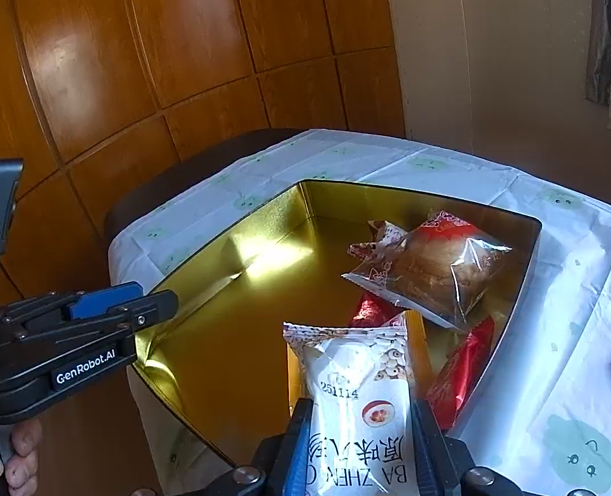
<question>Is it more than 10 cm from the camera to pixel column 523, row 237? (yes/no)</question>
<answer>yes</answer>
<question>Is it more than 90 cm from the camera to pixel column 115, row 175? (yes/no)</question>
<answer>yes</answer>
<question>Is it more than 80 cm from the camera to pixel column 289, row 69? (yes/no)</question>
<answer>yes</answer>
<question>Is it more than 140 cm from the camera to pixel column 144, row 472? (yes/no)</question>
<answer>no</answer>
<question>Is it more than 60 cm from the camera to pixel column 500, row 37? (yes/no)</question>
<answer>yes</answer>
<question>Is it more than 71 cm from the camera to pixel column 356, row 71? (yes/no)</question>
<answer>yes</answer>
